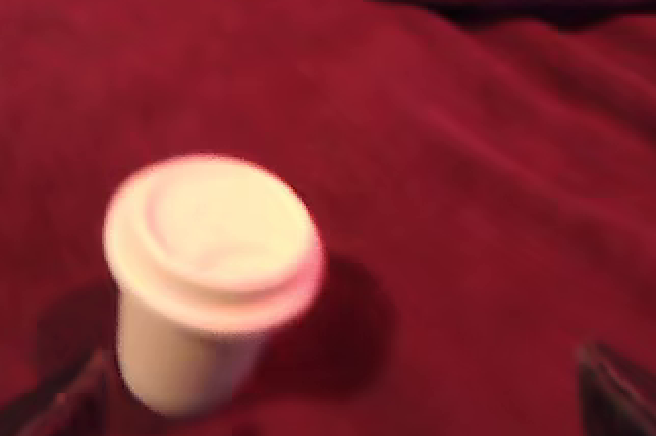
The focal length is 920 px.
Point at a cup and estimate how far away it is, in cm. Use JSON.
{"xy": [212, 251], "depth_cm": 14.3}
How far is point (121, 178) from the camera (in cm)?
20.3
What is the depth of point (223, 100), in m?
0.232
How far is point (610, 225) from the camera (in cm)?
23.4
